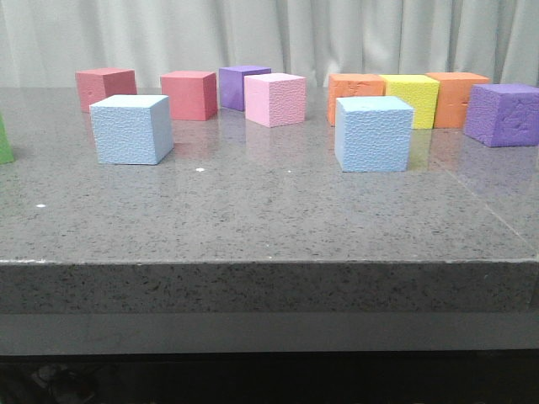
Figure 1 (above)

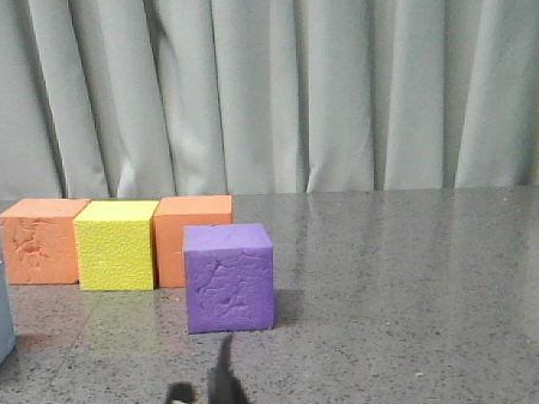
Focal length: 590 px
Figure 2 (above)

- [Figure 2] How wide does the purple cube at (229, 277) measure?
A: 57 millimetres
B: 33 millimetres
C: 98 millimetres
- A
